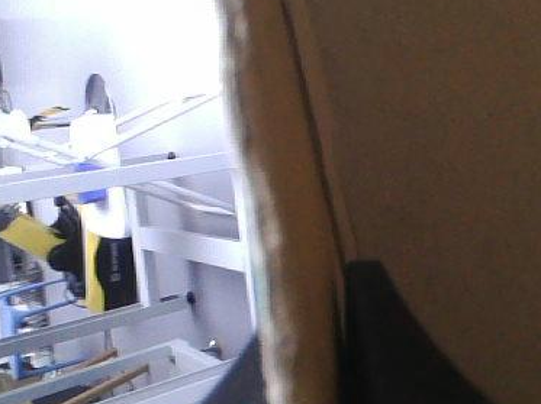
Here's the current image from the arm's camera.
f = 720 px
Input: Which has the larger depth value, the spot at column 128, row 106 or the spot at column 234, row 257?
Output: spot at column 128, row 106
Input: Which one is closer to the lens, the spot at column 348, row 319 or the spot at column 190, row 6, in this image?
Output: spot at column 348, row 319
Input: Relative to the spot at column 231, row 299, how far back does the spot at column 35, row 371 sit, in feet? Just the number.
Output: 5.2
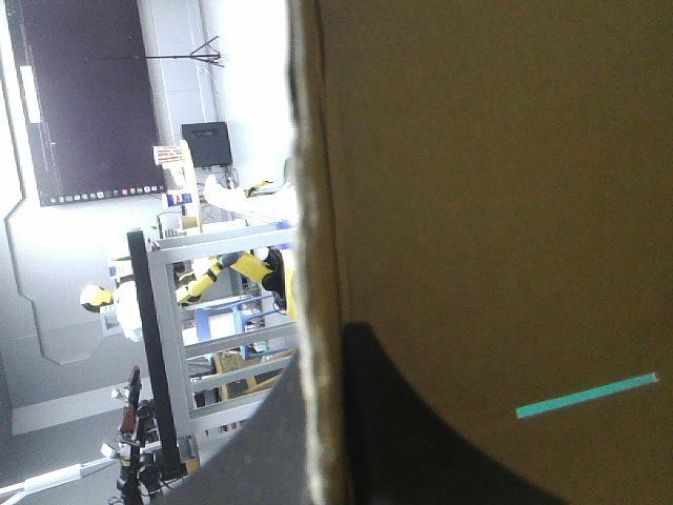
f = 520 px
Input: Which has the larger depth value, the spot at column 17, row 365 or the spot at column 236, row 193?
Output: spot at column 17, row 365
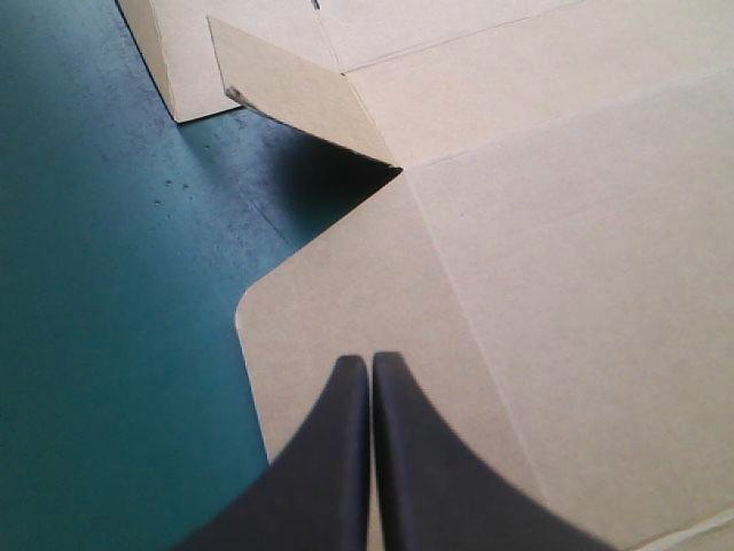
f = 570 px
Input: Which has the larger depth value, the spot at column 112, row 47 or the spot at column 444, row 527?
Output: spot at column 112, row 47
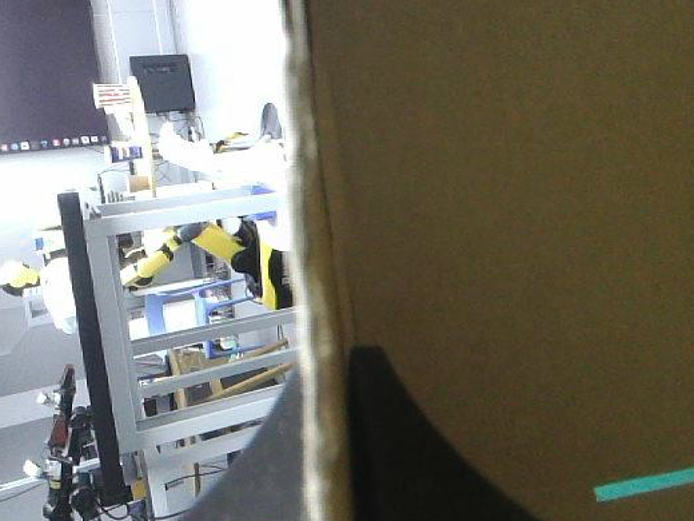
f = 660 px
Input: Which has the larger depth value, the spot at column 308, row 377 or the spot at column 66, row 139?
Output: spot at column 66, row 139
